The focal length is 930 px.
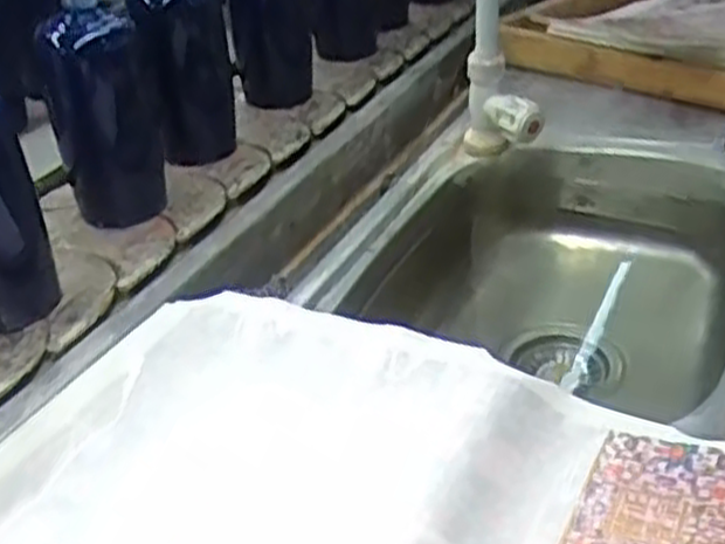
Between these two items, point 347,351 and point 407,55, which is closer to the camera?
point 347,351

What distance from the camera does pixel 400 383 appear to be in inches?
22.89

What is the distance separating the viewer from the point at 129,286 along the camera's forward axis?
0.715 metres

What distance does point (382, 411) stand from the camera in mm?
571

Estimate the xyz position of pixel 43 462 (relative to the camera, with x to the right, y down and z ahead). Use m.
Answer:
(-0.185, 0.111, 0.543)

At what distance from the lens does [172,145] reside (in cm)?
94.2

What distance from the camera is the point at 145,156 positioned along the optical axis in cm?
82.6

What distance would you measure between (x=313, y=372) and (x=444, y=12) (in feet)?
2.592

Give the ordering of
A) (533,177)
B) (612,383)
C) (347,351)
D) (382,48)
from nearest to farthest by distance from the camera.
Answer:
(347,351), (612,383), (533,177), (382,48)

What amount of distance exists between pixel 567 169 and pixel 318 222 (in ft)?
0.840

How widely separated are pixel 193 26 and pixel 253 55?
0.158 m

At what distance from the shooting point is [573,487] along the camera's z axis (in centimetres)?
50.3

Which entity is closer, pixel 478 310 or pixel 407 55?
pixel 478 310

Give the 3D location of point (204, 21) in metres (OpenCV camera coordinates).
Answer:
(-0.144, -0.227, 0.858)

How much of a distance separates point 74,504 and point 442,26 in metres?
0.902

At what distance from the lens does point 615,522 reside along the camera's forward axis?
473 mm

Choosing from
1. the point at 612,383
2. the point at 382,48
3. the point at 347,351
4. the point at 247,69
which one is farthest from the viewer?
the point at 382,48

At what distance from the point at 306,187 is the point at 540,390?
36.4 cm

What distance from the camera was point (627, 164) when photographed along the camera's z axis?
0.915 metres

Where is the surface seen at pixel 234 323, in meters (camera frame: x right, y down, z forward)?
(-0.089, 0.036, 0.649)

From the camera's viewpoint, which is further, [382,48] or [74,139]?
[382,48]

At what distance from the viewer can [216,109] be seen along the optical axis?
91.0 cm

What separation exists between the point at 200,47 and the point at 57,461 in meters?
0.459
